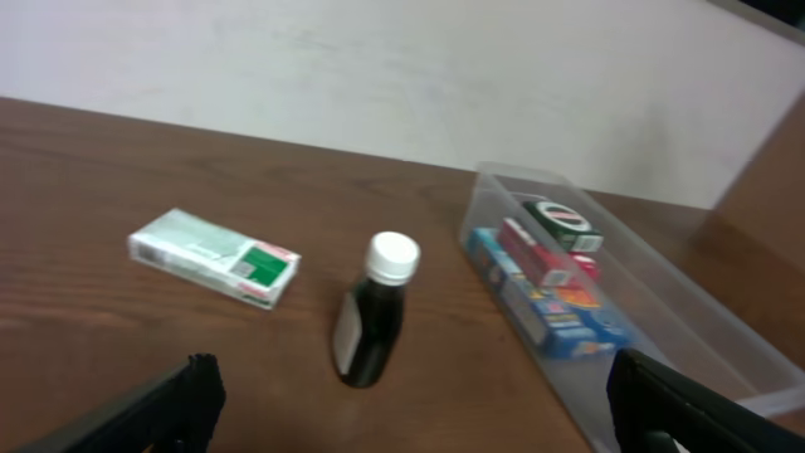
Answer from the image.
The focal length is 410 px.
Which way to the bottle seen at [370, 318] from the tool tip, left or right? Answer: Left!
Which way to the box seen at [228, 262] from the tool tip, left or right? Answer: Left!
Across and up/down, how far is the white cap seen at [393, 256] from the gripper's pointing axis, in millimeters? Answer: It's 7 mm to the left and 51 mm down.
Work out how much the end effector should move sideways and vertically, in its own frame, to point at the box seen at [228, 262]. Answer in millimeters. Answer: The alignment correction needed for the box seen at [228, 262] in the end effector's frame is 137 mm to the left and 92 mm down.
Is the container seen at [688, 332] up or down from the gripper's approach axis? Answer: To aim directly at the container seen at [688, 332], the end effector must shift, in its own frame, down.
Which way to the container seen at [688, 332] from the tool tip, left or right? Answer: Right!
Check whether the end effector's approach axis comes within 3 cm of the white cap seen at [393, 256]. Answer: no
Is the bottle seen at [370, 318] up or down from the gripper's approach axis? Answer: In the gripper's own frame, pointing straight at the bottle seen at [370, 318] requires the gripper to move down.
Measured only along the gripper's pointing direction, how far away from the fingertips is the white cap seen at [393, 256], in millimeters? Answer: Roughly 141 mm ahead of the tips.
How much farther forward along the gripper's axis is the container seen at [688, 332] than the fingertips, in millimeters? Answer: About 207 mm.
